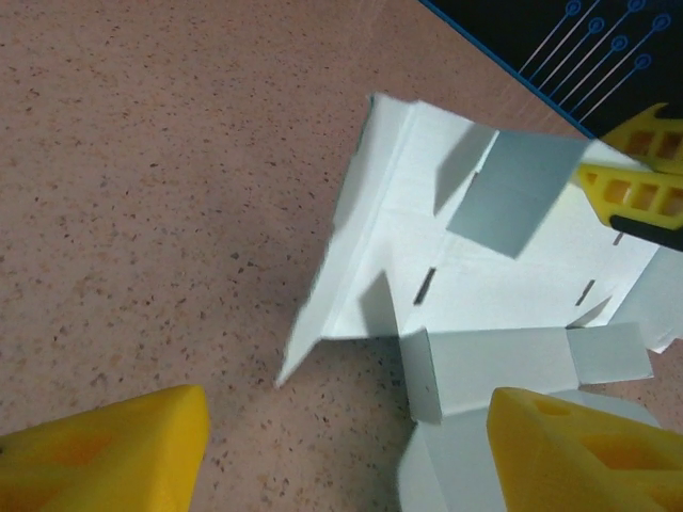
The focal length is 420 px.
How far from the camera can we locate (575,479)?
6.0cm

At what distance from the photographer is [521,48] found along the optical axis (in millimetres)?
582

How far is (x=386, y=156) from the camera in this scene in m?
0.144

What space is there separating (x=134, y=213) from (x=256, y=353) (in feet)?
0.304

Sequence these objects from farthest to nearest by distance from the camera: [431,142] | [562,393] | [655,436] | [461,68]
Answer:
[461,68] → [562,393] → [431,142] → [655,436]

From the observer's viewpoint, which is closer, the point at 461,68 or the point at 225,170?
the point at 225,170

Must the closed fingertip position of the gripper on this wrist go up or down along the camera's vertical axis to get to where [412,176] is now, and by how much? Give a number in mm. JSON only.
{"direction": "up", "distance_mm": 63}

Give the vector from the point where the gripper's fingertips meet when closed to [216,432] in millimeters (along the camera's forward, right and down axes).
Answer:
(73, -52, 37)

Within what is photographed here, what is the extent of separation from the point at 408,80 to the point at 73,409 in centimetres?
39.0

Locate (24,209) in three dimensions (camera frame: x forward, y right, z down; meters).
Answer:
(0.184, -0.142, -0.021)

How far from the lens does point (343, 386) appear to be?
20.1cm

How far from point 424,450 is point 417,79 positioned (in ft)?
1.195

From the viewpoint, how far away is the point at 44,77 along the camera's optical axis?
230 millimetres

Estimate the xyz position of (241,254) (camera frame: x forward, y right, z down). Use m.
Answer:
(0.219, -0.052, -0.001)

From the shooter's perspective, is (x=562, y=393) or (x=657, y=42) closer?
(x=562, y=393)

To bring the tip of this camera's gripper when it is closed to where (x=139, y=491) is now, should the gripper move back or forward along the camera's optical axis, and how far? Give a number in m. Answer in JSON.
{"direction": "back", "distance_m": 0.027}

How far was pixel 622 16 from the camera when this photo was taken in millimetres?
505

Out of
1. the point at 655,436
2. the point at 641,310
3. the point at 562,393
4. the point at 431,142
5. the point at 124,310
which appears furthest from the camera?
the point at 641,310

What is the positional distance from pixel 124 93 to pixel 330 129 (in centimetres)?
13.9

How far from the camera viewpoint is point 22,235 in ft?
0.583

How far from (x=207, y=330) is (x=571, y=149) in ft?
0.533

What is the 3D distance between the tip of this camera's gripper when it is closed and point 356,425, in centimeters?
10.9

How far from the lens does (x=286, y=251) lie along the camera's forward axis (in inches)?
9.15

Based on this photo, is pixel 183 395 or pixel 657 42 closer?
pixel 183 395

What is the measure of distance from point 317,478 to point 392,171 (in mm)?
128

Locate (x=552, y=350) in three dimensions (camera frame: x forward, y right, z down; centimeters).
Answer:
(24.5, 12.5, 5.6)

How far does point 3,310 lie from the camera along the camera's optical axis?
6.26 inches
